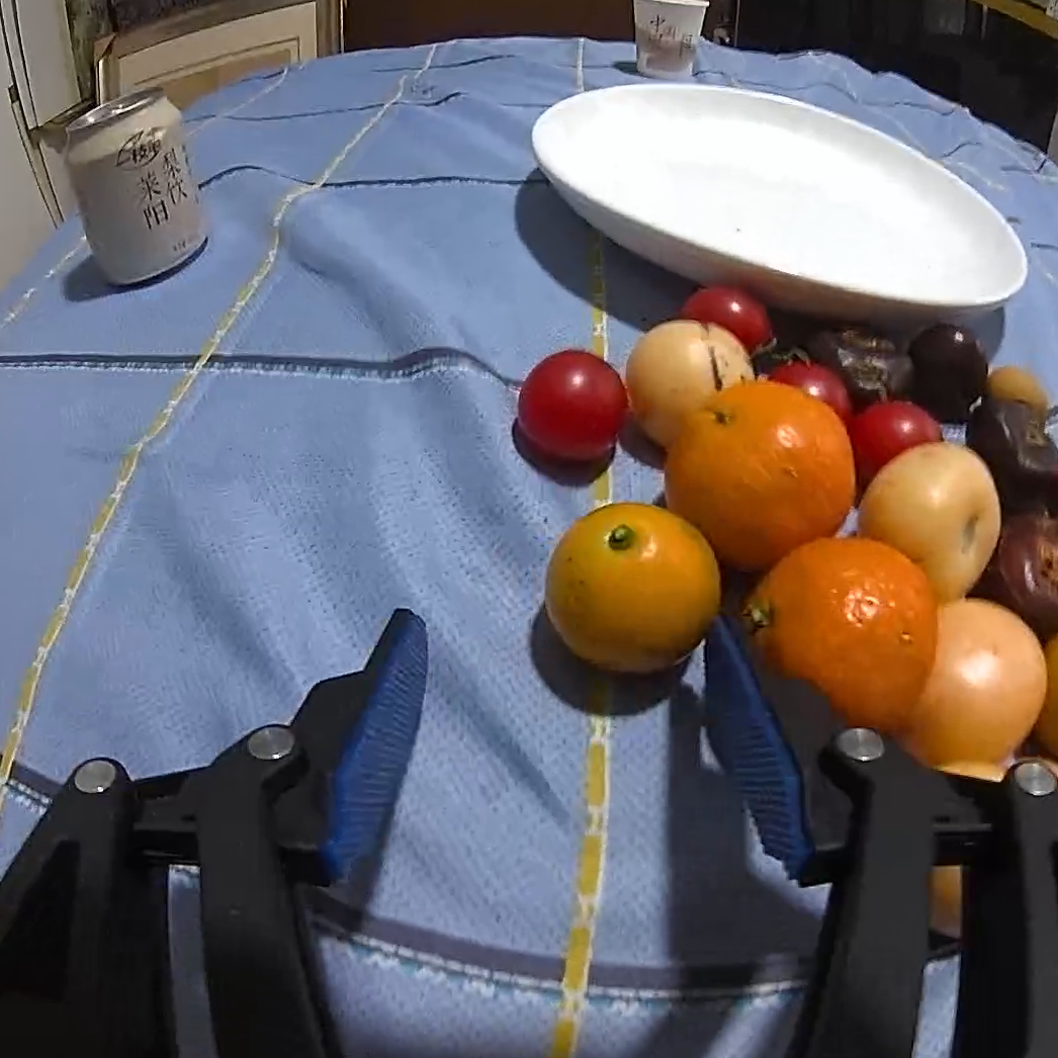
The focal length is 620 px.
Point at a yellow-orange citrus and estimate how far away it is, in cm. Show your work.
Location: (633, 589)
Edge pixels: (585, 662), (675, 516)
Size in pixels = √((675 - 585)² + (662 - 516)²) = 172 px
Physical size ≈ 3.5 cm
Depth = focal length × physical size / size in pixels = 620 × 3.5 / 172 = 12.6 cm
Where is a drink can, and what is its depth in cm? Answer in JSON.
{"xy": [140, 199], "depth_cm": 22.0}
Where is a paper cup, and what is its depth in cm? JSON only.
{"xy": [669, 34], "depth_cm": 46.3}
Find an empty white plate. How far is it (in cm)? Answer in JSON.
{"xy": [775, 280], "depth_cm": 19.2}
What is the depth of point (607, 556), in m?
0.12
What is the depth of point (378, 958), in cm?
8.9
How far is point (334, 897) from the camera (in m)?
0.10
